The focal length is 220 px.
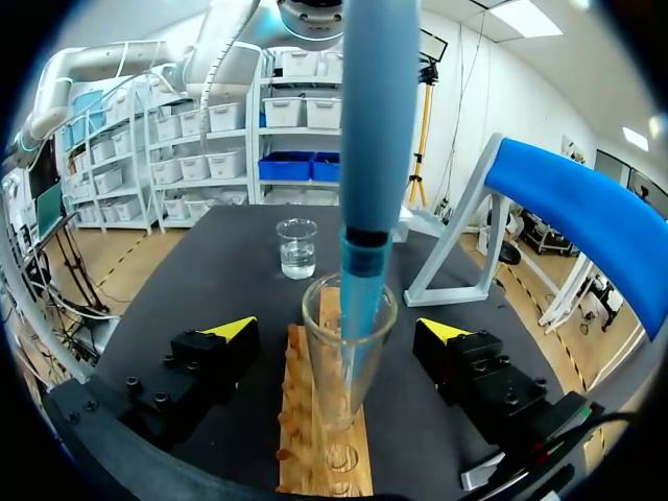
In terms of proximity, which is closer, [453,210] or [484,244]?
[484,244]

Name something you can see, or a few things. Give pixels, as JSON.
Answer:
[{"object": "test tube", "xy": [321, 350]}]

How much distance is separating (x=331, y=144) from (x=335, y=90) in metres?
0.57

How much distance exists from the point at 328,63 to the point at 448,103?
140.6 centimetres

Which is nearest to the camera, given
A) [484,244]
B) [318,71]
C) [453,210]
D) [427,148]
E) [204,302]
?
[204,302]

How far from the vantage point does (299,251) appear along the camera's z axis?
33.2 cm

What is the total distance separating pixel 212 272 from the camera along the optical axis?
0.35 metres

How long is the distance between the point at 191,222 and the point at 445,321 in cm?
226.3

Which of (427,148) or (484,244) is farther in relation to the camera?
(427,148)

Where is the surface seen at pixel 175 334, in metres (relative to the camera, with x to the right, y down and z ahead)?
(-0.228, 0.128, 0.227)

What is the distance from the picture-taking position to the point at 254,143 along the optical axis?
5.000ft

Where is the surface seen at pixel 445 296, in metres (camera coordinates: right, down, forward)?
(0.173, 0.086, 0.320)

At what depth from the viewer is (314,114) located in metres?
1.38

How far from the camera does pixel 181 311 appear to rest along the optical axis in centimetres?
26.3

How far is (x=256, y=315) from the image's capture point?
0.28m

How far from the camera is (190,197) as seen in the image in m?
1.81

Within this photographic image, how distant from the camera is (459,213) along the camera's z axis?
25.0cm

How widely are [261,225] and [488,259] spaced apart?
1.601ft
